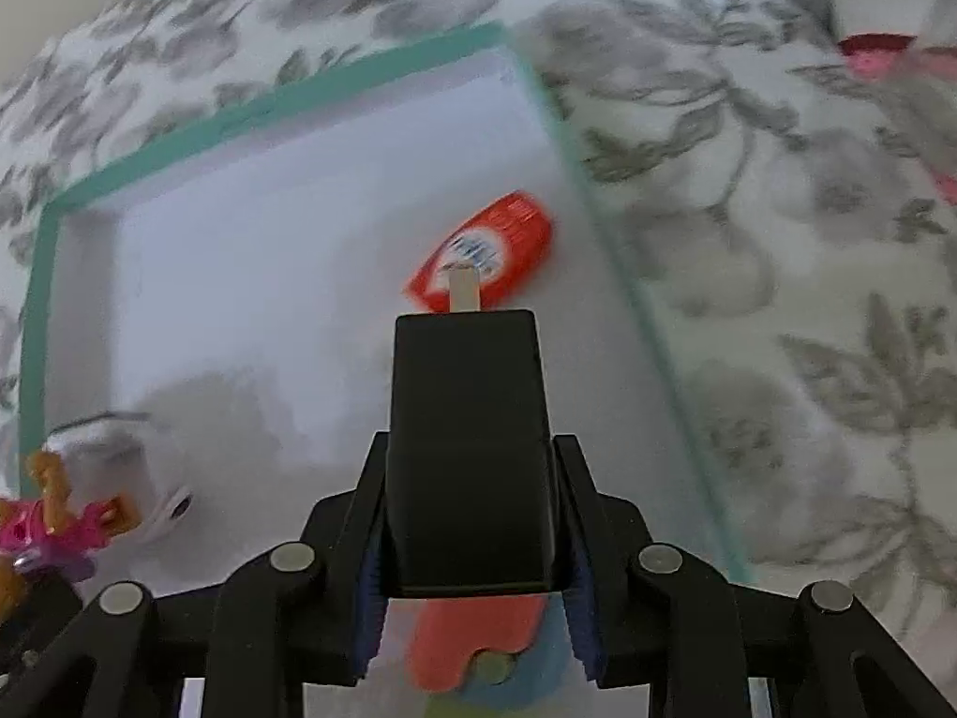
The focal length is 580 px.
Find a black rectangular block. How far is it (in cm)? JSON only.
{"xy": [471, 454], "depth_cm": 9.2}
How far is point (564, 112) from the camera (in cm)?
23.7
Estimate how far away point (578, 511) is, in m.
0.087
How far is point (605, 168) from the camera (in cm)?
22.1
